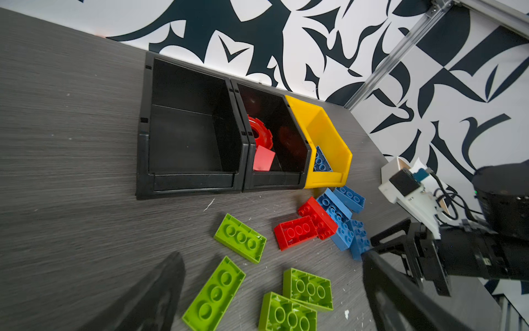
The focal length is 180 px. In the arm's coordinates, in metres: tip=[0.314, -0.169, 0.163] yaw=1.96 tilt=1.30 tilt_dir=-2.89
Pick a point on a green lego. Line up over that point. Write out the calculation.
Green lego: pixel (217, 289)
Where the gripper would land: (202, 313)
Offset right in the image ≈ 0.012 m
Offset up in the image ≈ 0.020 m
Image right, in the arm's axes = (cos(yaw), sin(yaw)) = (cos(1.96), sin(1.96)) = (-0.379, 0.925)
Image up, in the arm's axes = (-sin(yaw), cos(yaw)) = (-0.925, -0.379)
Move = offset right × image right + offset up × image up = 0.012 × (-0.379, 0.925) + 0.020 × (-0.925, -0.379) = (-0.023, 0.004) m
Target = tip + move = (0.314, -0.169) + (-0.023, 0.004) = (0.291, -0.165) m
Length of the move = √((-0.023)² + 0.004²) = 0.023 m
Lined up before the move (within 0.02 m)? 0.023 ≥ 0.02, so no
